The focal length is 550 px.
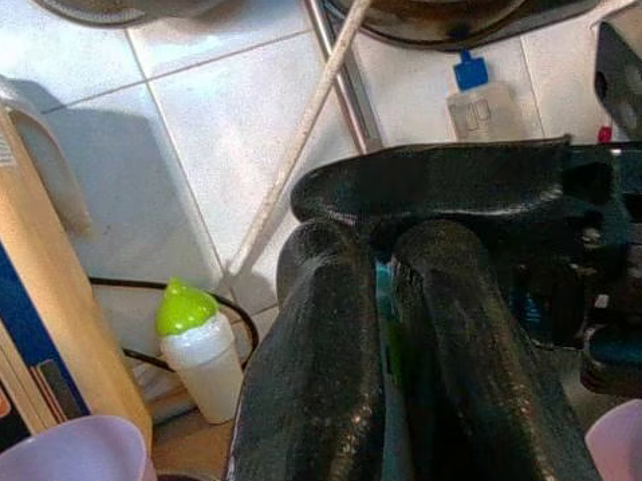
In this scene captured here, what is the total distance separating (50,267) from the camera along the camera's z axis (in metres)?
0.33

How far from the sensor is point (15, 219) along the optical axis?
1.033 ft

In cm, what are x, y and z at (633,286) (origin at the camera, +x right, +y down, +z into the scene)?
(6.5, 1.0, 11.0)

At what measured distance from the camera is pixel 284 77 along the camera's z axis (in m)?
0.51

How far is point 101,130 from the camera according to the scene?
0.47 metres

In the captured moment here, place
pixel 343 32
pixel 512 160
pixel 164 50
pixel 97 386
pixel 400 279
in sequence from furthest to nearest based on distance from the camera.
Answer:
pixel 164 50 > pixel 343 32 > pixel 97 386 > pixel 512 160 > pixel 400 279

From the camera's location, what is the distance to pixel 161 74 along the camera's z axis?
1.573 ft

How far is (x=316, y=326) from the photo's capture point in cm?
6.6

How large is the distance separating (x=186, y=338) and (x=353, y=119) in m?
0.25

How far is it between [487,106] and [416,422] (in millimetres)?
490

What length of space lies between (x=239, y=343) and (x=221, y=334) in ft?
0.29

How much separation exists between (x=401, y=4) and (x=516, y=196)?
42.5 cm

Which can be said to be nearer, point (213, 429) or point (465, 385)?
point (465, 385)

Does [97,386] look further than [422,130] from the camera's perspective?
No

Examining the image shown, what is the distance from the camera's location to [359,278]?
0.07m

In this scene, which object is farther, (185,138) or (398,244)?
(185,138)

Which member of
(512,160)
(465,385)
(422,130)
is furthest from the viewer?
(422,130)

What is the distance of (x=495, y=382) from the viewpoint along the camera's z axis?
6.1 centimetres

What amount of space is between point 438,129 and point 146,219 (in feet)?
1.01

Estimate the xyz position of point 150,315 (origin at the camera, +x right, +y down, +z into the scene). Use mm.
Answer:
(-153, 68, 495)

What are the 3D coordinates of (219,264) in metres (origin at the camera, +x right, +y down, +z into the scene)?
(-0.094, 0.022, 0.511)

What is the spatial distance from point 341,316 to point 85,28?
1.570 ft

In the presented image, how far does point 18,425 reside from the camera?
32.6cm
